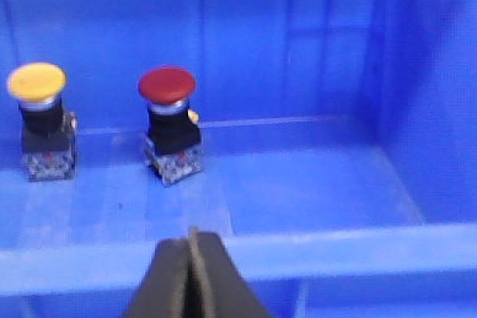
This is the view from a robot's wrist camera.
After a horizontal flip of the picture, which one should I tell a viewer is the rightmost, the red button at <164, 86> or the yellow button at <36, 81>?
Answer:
the yellow button
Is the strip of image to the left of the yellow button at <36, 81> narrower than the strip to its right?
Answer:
yes
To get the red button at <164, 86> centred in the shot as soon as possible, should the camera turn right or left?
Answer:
left
